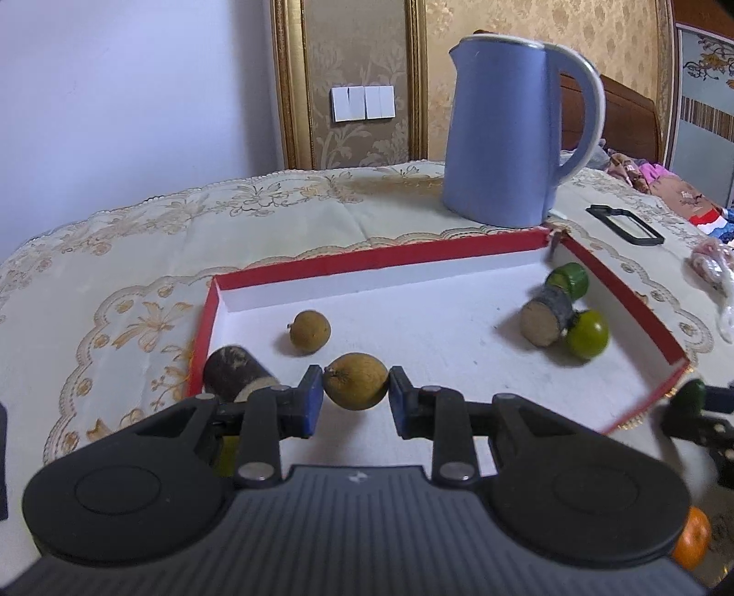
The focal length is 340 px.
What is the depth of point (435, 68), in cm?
84.3
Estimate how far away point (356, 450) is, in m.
0.17
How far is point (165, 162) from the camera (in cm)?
72.8
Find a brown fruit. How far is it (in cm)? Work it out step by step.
Location: (355, 386)
Opposite edges: (351, 410), (358, 352)
Apparent size = sqrt((358 - 351)^2 + (410 - 352)^2) = 58 px
True size: about 2.6 cm
Distance = focal length * true size / apparent size = 340 * 2.6 / 58 = 15.2 cm
